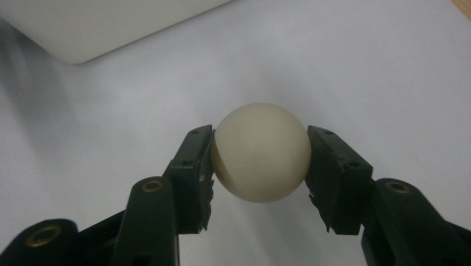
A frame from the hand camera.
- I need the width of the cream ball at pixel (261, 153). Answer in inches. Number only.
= 1.3
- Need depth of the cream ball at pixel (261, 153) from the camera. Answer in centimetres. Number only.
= 7.4
